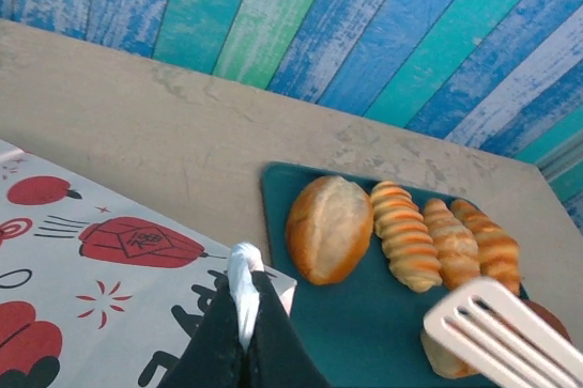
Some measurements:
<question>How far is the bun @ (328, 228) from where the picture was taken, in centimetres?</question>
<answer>Around 44.4 cm.</answer>
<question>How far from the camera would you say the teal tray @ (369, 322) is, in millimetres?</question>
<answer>Estimated at 448 mm.</answer>
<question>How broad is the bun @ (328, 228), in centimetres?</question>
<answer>Just about 9.4 cm.</answer>
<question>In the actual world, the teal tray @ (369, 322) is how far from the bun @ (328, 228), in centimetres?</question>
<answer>My estimate is 11.2 cm.</answer>
